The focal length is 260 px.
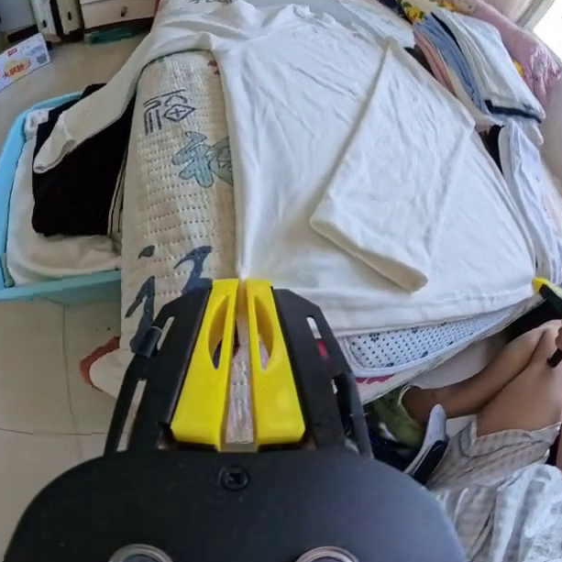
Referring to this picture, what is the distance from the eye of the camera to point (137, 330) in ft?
0.714

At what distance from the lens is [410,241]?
298mm

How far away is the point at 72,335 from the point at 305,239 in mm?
833

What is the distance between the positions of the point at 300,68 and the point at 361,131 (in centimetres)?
19.2

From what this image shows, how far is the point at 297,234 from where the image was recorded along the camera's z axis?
0.251 meters

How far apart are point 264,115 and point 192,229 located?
7.76 inches

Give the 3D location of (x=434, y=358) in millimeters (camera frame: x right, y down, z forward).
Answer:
(225, 111, 332)

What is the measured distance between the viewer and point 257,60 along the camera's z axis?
0.359 m

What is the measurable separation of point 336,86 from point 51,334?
1.051m

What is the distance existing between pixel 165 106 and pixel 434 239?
0.427 meters

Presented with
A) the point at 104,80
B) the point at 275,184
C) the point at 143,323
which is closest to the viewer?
the point at 143,323

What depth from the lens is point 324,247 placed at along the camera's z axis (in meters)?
0.249

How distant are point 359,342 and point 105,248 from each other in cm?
55.8

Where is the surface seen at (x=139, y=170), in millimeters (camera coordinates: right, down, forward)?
(-174, -139, 271)

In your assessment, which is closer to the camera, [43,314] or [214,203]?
[214,203]

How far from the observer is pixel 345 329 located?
0.228 m

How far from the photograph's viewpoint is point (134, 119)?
321 millimetres

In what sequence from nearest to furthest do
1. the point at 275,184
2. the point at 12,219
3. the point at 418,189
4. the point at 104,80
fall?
1. the point at 275,184
2. the point at 418,189
3. the point at 12,219
4. the point at 104,80

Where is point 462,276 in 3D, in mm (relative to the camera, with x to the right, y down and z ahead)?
(257, -5, 317)

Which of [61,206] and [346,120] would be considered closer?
[346,120]

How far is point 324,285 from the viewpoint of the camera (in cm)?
23.3

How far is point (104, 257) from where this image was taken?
1.546 ft

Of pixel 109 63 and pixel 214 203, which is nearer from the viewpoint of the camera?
pixel 214 203
